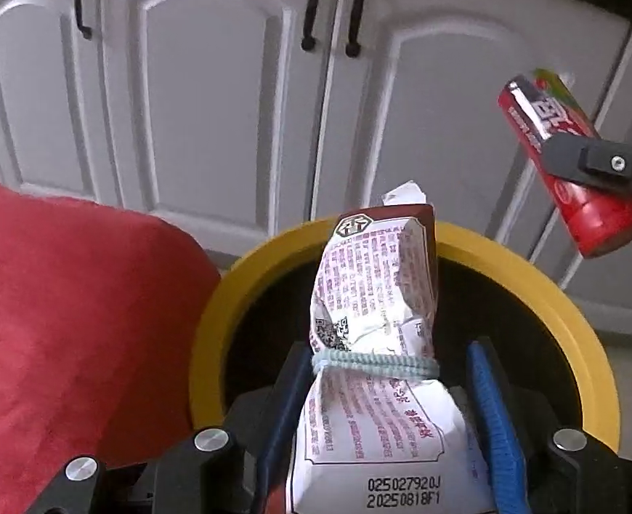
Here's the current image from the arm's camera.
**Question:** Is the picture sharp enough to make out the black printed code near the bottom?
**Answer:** Yes, it is readable

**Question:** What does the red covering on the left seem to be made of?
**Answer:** Soft fabric

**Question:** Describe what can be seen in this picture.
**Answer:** A gripper holds a printed packet with a band around it above a round, yellow-rimmed container, with red fabric on the left, a red can-like object on the right and pale cupboard doors behind.

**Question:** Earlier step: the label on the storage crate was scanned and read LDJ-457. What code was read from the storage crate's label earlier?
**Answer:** The storage crate's label read LDJ-457.

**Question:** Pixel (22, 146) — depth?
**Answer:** 0.831 m

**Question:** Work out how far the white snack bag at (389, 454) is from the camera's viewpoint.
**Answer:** 0.080 m

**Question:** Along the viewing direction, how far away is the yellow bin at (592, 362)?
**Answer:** 0.259 m

